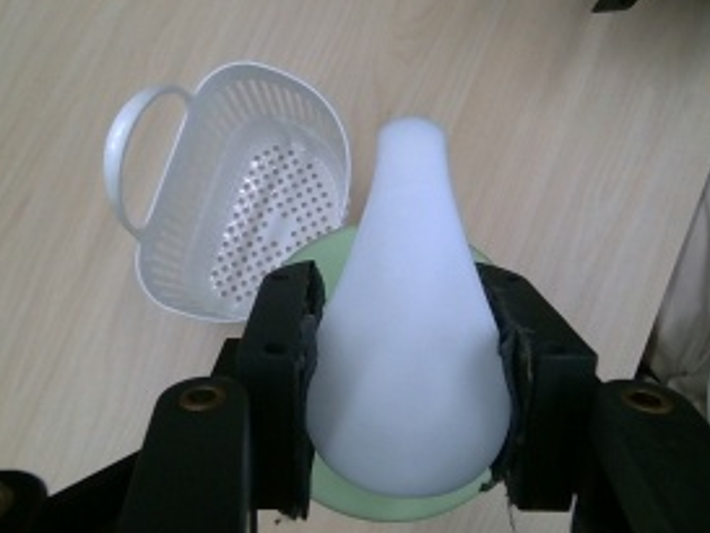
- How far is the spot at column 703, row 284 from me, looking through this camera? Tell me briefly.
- Roughly 46.8cm.
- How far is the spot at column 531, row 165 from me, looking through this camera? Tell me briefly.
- Roughly 43.1cm.
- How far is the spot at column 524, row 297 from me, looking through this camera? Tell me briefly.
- Roughly 9.8cm.
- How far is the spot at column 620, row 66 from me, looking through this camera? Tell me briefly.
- Roughly 43.9cm.
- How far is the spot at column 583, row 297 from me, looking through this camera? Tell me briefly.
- Roughly 41.7cm.
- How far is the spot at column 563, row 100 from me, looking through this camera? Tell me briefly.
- Roughly 43.7cm.
